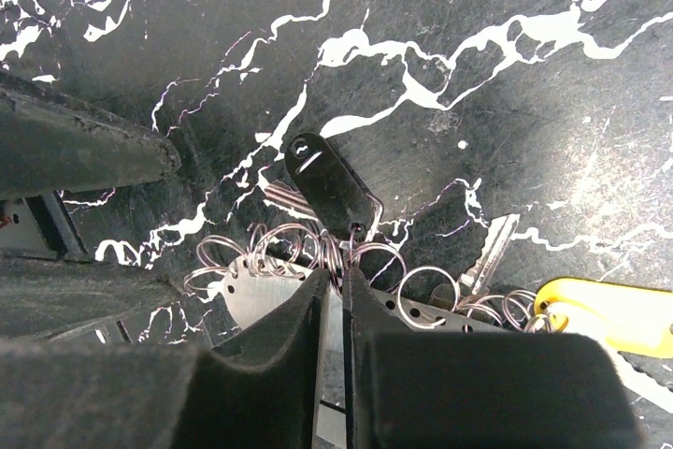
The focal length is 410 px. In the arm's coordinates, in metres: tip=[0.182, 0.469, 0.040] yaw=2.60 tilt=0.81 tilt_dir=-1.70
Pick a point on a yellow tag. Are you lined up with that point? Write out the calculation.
Yellow tag: at (655, 322)
Going straight down, the gripper lands at: (353, 264)
Offset right in the picture ≈ 0.106 m
Offset up in the picture ≈ -0.010 m
Picture right, in the arm's axes = (cos(yaw), sin(yaw)) = (cos(2.60), sin(2.60)) = (-0.857, 0.516)
Picture up, in the arm's axes = (-sin(yaw), cos(yaw)) = (-0.516, -0.857)
Move = offset right · picture right + offset up · picture up = 0.106 · (-0.857, 0.516) + (-0.010) · (-0.516, -0.857) = (-0.086, 0.063) m
Goal = tip + move = (0.182, 0.469) + (-0.086, 0.063) = (0.096, 0.532) m
Length of the move = √((-0.086)² + 0.063²) = 0.107 m
Lined up (within 0.02 m)? 0.107 ≥ 0.02, so no
